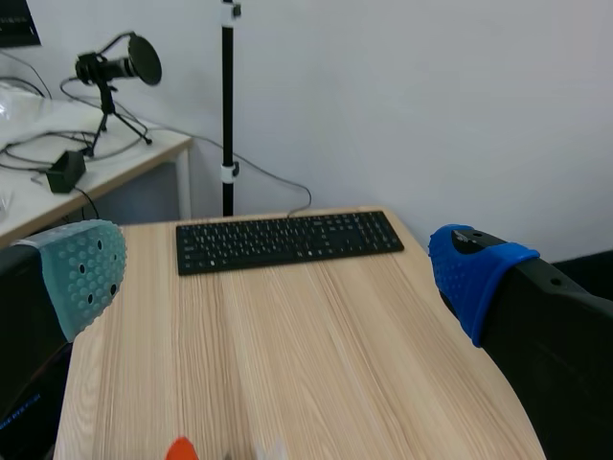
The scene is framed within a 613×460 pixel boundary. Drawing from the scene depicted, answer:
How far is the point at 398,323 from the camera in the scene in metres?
0.58

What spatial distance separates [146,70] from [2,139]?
394mm

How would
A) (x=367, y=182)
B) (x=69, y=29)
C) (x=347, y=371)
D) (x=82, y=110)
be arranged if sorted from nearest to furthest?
(x=347, y=371)
(x=367, y=182)
(x=69, y=29)
(x=82, y=110)

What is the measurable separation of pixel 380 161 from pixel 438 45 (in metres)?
0.24

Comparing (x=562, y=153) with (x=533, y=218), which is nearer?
(x=562, y=153)

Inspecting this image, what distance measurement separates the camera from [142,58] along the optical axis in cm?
74.7

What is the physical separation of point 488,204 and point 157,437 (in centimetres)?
68.7

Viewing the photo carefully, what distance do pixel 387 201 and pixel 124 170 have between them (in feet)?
1.91

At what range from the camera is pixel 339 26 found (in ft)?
2.28

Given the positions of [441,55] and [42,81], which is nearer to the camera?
[441,55]

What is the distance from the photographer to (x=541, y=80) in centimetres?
61.6

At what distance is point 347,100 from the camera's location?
0.76 meters

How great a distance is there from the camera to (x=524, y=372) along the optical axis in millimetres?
81

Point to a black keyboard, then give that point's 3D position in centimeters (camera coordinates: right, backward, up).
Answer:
(288, 241), at (-4.3, -68.3, -2.3)

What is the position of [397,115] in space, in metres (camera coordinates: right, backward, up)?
(0.168, -0.736, 0.222)

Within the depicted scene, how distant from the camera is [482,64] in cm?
63.6

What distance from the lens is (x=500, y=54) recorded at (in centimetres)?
62.0

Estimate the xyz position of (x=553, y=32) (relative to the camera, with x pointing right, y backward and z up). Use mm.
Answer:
(377, -580, 308)
